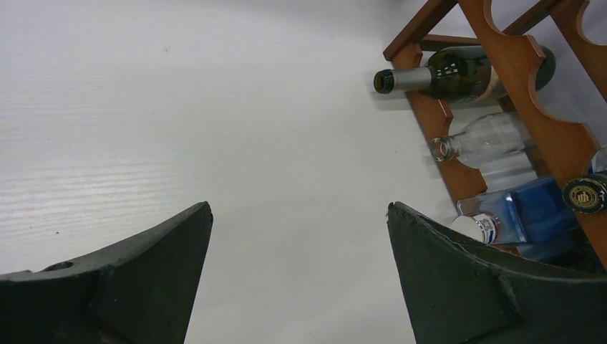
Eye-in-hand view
[request] With columns numbered from the left edge, is the column shift that would bring the reddish-brown rack at x=567, y=146 to the centre negative or positive?
[reply] Negative.
[request] Sweeping your eyes across from the left edge, would the labelled bottle at x=515, y=216 be seen before or after the midpoint?
[reply] After.
[request] Right or left: which direction should I push the labelled bottle at x=515, y=216 to widen its gap from the photo's centre line?
[reply] Right.
